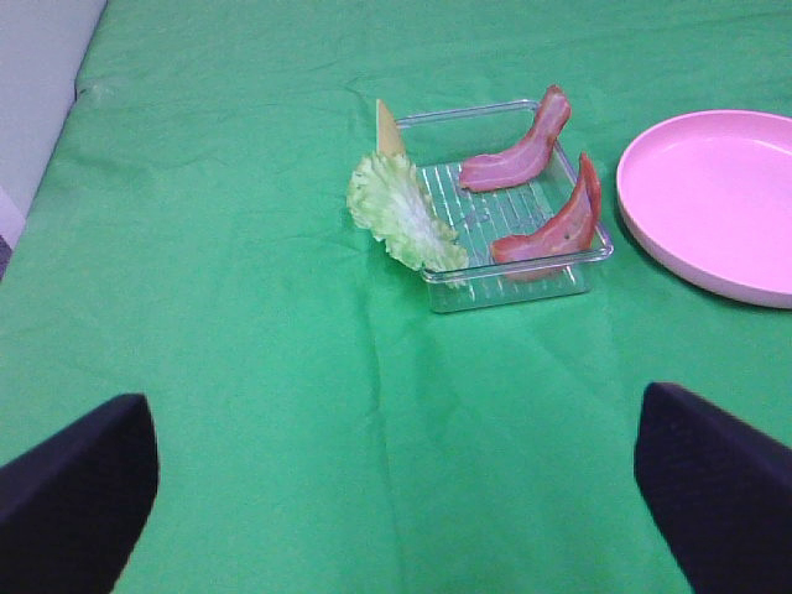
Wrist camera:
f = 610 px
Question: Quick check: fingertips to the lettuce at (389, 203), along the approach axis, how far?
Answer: 0.325 m.

